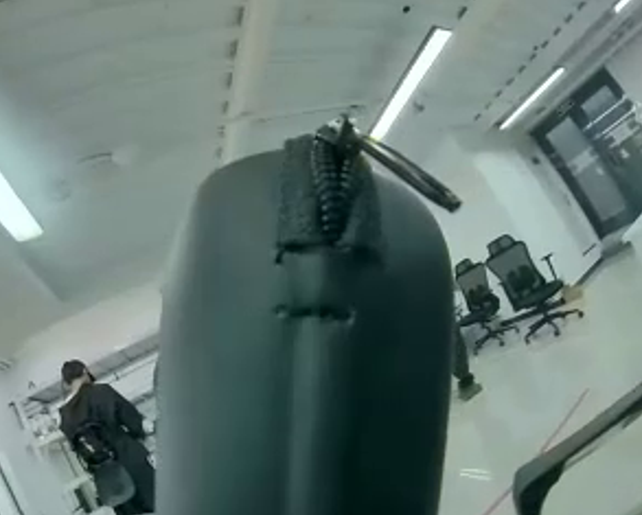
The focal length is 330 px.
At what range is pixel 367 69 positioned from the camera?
297.3 centimetres

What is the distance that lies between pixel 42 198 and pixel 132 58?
1.168m

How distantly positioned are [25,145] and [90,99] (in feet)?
1.598

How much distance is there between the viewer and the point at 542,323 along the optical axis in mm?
3210

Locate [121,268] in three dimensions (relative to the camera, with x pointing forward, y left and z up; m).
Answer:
(3.229, 2.128, -0.027)

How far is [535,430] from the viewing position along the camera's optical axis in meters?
1.660

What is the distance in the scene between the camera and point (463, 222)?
455.1 cm

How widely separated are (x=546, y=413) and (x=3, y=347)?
15.671 feet

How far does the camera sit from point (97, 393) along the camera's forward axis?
164.2 centimetres

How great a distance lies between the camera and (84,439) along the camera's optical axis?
1.441 m

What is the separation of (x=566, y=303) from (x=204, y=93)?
4104 mm

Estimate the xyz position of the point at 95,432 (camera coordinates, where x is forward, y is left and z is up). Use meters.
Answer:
(1.488, 1.344, -0.977)

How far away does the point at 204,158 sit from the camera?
281.6 centimetres

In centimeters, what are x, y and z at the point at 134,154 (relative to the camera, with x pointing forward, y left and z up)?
(195.3, 114.1, 70.7)

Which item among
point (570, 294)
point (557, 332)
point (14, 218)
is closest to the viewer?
point (14, 218)

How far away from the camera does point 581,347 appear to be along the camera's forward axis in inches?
92.97

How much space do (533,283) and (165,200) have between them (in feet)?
12.539

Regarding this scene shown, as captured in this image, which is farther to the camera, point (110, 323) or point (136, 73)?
point (110, 323)

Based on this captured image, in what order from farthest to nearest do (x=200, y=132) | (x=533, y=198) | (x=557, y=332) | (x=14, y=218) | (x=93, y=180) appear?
(x=533, y=198) → (x=557, y=332) → (x=200, y=132) → (x=93, y=180) → (x=14, y=218)

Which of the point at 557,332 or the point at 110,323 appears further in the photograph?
the point at 110,323

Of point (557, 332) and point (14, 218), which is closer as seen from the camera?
point (14, 218)

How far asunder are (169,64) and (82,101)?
0.567 meters

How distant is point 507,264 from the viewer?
3594mm
